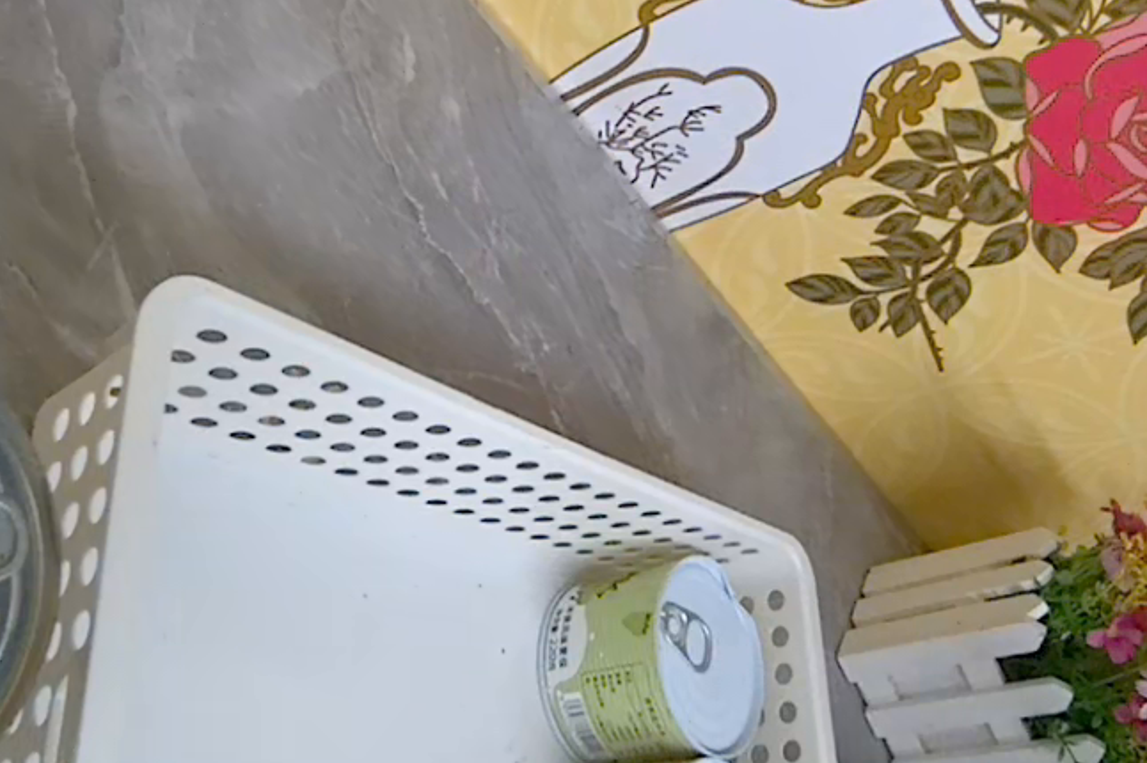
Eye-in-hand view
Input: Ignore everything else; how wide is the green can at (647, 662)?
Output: approximately 0.092 m
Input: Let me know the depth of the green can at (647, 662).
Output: approximately 0.464 m
